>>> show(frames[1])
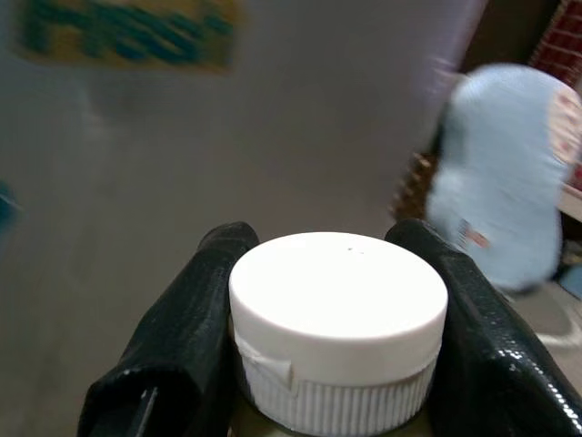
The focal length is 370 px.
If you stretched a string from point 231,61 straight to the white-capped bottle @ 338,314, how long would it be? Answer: Approximately 0.182 m
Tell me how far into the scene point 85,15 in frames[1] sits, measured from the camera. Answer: Approximately 0.159 m
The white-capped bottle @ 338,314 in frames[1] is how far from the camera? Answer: Approximately 0.056 m
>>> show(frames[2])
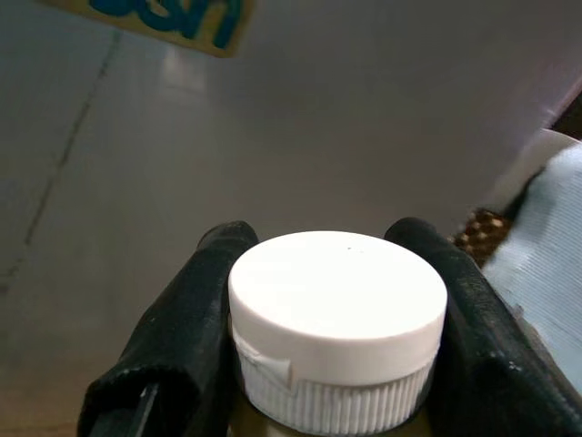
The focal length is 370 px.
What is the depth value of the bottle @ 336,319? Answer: Approximately 0.054 m
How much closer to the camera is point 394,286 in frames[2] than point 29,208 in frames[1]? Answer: 0.139 m
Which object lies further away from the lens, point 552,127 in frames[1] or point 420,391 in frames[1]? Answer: Point 552,127 in frames[1]
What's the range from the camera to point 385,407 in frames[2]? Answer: Approximately 0.056 m
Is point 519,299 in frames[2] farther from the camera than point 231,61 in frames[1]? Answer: Yes
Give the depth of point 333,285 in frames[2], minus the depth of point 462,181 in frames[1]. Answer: -0.629 m
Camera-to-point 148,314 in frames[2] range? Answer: Approximately 0.061 m
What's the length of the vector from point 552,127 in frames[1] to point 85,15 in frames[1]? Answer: Approximately 0.822 m
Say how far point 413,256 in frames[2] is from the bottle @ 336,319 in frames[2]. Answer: Approximately 0.025 m
